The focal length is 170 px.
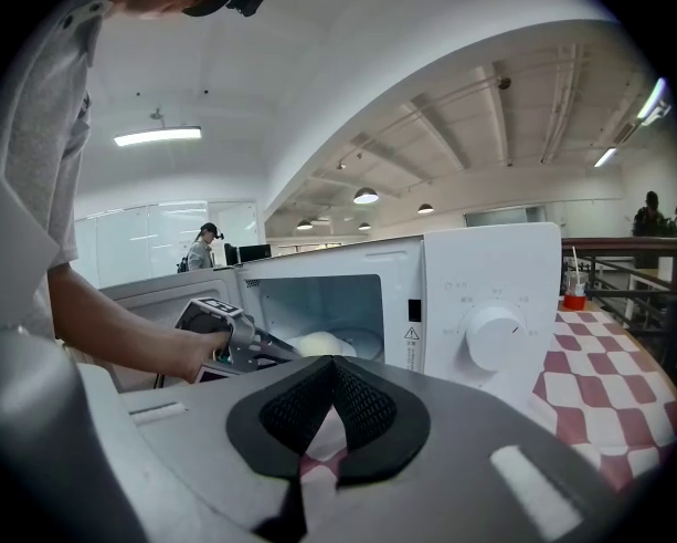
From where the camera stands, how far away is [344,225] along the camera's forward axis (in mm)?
5695

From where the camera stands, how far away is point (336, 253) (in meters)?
0.18

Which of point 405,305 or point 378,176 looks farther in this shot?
point 378,176

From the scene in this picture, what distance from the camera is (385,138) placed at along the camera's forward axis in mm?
3104

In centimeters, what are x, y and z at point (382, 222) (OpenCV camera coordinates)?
(157.0, -172.1, 569.5)

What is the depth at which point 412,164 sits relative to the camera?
402.6 cm

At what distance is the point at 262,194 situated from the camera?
9.670 feet

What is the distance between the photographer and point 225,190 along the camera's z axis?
2553mm

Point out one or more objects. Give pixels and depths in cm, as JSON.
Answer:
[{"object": "dish", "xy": [321, 344], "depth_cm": 29.4}, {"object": "microwave", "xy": [487, 304], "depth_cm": 8.7}]

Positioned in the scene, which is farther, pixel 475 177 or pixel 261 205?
pixel 475 177

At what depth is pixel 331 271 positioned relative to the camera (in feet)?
0.62

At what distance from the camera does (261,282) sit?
349 mm

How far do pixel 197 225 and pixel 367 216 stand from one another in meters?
5.18

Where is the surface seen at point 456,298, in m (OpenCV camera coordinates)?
(0.080, 0.018, 0.099)

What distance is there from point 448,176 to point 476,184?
87.4cm

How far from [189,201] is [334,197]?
3977mm

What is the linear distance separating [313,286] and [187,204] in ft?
10.86

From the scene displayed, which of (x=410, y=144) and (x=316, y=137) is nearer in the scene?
(x=316, y=137)
